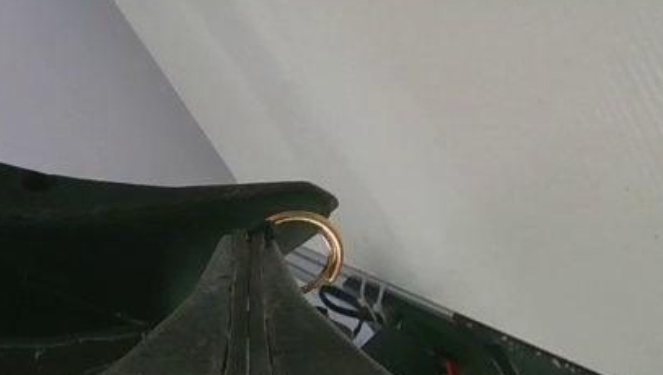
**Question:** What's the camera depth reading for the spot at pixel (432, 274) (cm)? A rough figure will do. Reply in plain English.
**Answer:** About 50 cm from the camera.

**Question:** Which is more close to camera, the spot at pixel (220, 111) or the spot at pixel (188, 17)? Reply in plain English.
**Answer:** Should be the spot at pixel (188, 17).

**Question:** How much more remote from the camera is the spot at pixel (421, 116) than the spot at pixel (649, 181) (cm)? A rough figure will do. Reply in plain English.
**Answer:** My estimate is 9 cm.

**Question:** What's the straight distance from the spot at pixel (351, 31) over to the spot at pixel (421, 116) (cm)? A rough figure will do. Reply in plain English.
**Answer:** Around 6 cm.

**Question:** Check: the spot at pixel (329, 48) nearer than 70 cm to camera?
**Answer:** yes

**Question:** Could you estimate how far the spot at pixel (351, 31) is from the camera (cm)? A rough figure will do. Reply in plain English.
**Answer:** Roughly 36 cm.

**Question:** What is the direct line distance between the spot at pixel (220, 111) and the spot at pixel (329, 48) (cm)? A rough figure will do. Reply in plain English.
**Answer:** They're about 26 cm apart.

